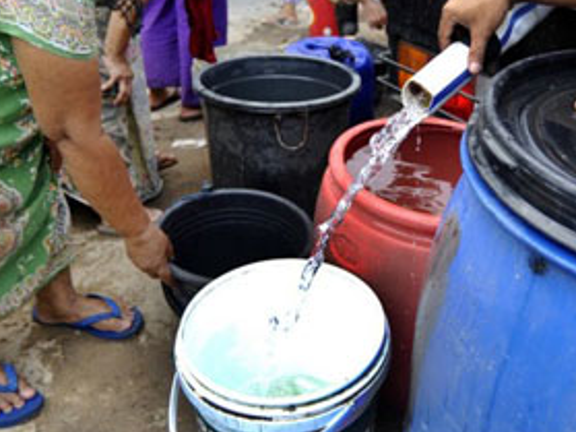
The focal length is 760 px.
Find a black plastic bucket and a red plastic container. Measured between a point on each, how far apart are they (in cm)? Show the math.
Black plastic bucket: at (275, 122), depth ≈ 166.8 cm
Red plastic container: at (389, 234), depth ≈ 123.5 cm
Difference in the image plane ≈ 29.4 cm
Depth difference = 166.8 - 123.5 = 43.3 cm
Straight-line distance = √(difference in the image plane² + depth difference²) = √(29.4² + 43.3²) = 52.3 cm
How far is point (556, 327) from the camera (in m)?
0.796
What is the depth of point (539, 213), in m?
0.787
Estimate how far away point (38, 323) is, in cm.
158.9
